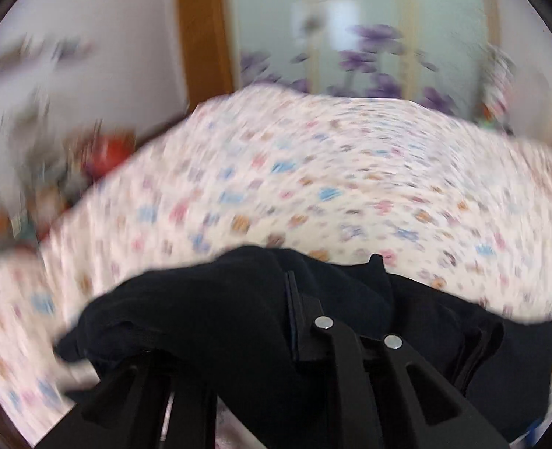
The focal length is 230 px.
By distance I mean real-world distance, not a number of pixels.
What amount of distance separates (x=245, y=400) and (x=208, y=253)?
0.274 meters

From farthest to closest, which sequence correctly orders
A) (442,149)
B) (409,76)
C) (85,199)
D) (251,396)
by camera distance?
(409,76), (442,149), (85,199), (251,396)

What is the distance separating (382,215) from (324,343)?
0.323 meters

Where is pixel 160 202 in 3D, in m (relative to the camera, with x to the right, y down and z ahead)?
(-0.219, -0.041, 0.389)

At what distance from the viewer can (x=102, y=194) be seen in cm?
39.0

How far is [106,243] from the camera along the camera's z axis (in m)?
0.310

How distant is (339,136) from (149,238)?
0.542 m

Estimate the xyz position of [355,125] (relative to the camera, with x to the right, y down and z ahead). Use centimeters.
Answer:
(26.7, -32.8, 67.3)

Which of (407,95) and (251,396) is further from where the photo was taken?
(407,95)

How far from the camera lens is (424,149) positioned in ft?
1.825

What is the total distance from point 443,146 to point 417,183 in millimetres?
364

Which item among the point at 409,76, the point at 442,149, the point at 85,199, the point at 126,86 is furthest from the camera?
the point at 126,86

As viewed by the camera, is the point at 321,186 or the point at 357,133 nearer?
the point at 321,186

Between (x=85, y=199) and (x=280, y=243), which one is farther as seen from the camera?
(x=85, y=199)

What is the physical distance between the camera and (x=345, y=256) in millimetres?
295

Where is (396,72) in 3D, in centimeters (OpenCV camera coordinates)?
(101.9, -127.8, 139.7)

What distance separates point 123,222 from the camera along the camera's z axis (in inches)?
13.66

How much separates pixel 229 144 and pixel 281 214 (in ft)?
0.962

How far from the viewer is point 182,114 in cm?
271.6

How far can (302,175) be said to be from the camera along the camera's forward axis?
435mm

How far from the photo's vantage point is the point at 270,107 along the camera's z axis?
0.732 meters

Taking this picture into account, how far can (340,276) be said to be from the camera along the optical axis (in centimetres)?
19.5
